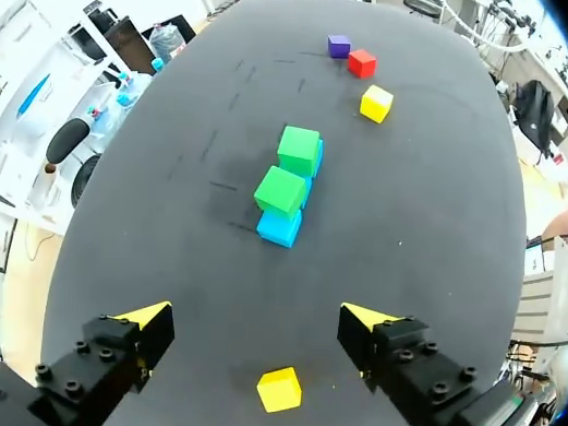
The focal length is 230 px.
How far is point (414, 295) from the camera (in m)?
0.17
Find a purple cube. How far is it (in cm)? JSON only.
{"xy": [339, 43], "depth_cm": 25.2}
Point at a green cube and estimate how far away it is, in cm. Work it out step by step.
Location: (279, 194)
Edge pixels: (272, 211), (289, 171)
Size in pixels = sqrt((289 - 272)^2 + (211 - 171)^2) = 43 px
Physical size ≈ 3.4 cm
Distance from the camera = focal length * physical size / size in pixels = 230 * 3.4 / 43 = 18.2 cm
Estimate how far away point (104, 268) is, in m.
0.26
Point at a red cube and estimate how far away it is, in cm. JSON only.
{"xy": [361, 63], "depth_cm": 23.4}
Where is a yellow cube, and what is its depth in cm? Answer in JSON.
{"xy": [376, 102], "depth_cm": 20.9}
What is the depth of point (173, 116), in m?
0.31
